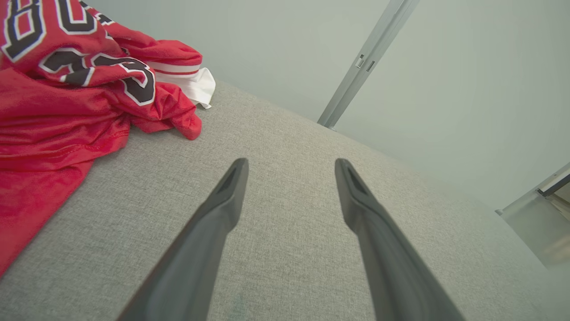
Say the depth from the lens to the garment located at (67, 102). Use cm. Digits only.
15.4
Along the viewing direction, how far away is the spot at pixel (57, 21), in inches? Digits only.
5.5
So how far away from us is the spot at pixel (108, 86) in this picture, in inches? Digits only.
7.3
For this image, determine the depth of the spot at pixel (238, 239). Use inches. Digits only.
7.4
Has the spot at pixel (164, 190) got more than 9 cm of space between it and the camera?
yes
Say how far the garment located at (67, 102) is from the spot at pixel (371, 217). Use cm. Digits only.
21.6
